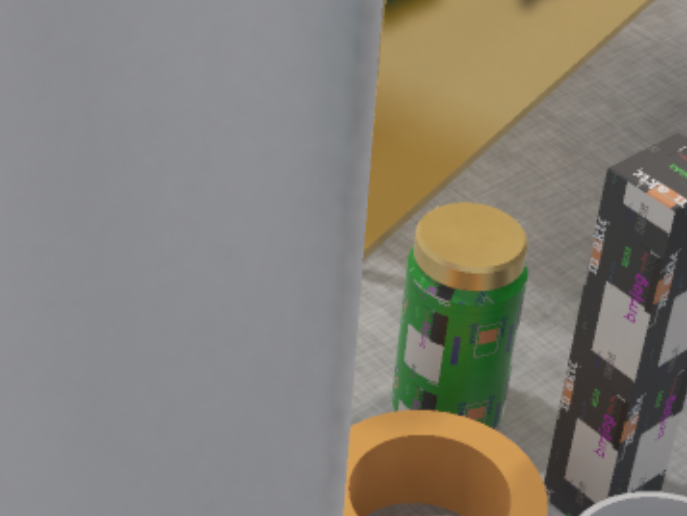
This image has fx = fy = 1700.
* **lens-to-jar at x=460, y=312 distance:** 32.6 in
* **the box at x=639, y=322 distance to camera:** 29.8 in
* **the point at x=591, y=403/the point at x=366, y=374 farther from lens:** The point at x=366, y=374
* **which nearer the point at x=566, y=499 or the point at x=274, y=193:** The point at x=274, y=193
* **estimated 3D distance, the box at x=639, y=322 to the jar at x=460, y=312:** 4.0 in
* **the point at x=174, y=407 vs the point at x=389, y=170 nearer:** The point at x=174, y=407
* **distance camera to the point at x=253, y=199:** 11.0 in
